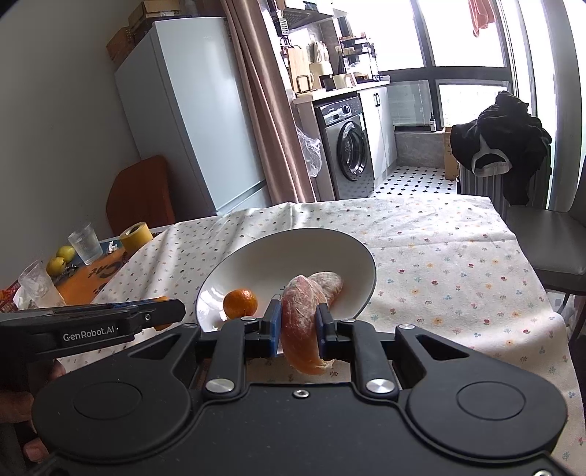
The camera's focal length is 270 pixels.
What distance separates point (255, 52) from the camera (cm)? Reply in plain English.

I'd say 103.2 cm.

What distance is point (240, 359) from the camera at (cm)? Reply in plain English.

It's 6.9 cm away.

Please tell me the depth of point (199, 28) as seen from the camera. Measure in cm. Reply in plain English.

Depth: 83.5 cm.

